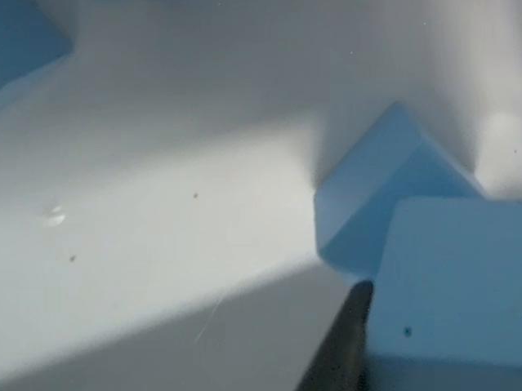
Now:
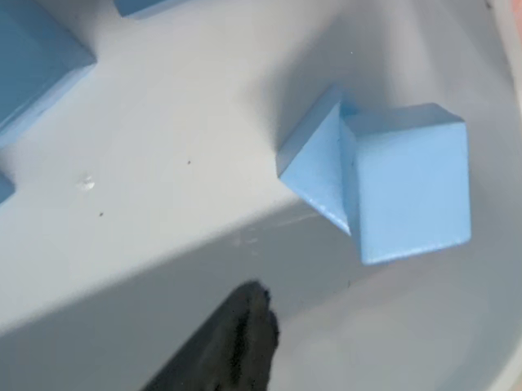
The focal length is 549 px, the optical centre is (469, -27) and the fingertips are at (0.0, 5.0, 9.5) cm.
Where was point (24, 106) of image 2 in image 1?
out of view
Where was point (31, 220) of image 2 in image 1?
out of view
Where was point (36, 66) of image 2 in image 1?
out of view
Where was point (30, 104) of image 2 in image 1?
out of view
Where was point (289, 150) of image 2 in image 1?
[332, 196]
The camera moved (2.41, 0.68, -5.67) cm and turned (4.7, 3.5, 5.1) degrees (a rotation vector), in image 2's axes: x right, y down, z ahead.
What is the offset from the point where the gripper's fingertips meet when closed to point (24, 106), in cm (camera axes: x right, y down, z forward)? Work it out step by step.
Match in image 1: out of view, so can't triangulate
Depth ≈ 13.3 cm
Right of the camera ≈ -10.8 cm
Down from the camera ≈ 3.0 cm
From the fingertips = (right, down, depth) - fingertips = (-10.8, 3.0, 13.3) - (0.0, 5.0, 9.5) = (-10.8, -2.0, 3.8) cm
Would closing now pinch that exact spot? no
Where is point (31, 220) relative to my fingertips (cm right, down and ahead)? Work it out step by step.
Match in image 1: out of view, so can't triangulate
Depth ≈ 15.5 cm
Right of the camera ≈ -12.4 cm
Down from the camera ≈ 6.5 cm
From the fingertips = (right, down, depth) - fingertips = (-12.4, 6.5, 15.5) - (0.0, 5.0, 9.5) = (-12.4, 1.5, 6.0) cm
Would closing now pinch that exact spot? no
